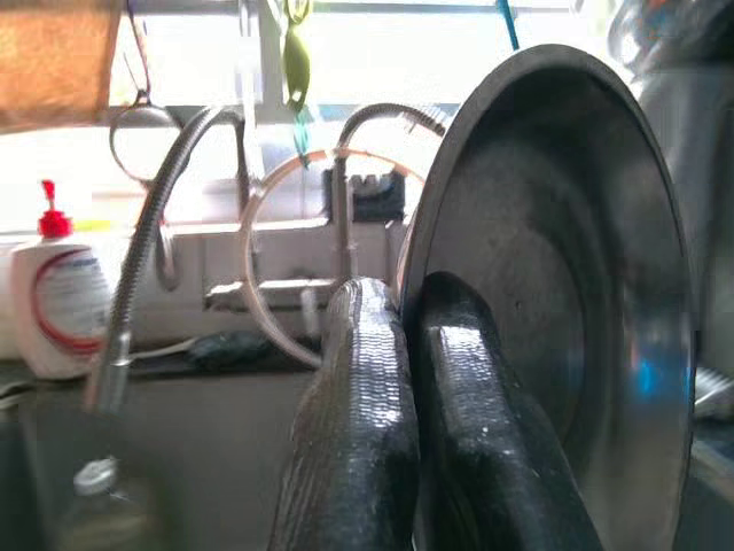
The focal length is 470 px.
(1) At what distance from the camera does point (64,169) appear, in cm?
Solution: 48 centimetres
(2) Quick one: point (134,285) or point (650,356), which is farther out from the camera?
Solution: Point (134,285)
(3) Estimate, in the real 3D scene, the distance from point (638,520) to point (64,169). Report lengths in cm.
Solution: 56 centimetres
(4) For the log: distance between point (134,285) and point (709,467), in cm?
Solution: 38 centimetres
(5) Please verify whether the lens is less than 40 centimetres from point (709,467).
Solution: Yes
(6) What's the z-distance of point (682,323) from the camera, in cm?
Solution: 16 centimetres
(7) What's the depth of point (126,272) in this frame, in cm?
Solution: 29 centimetres
(8) Please tell me the depth of point (638,520) as seen from the camera. Report lengths in cm.
Solution: 15 centimetres
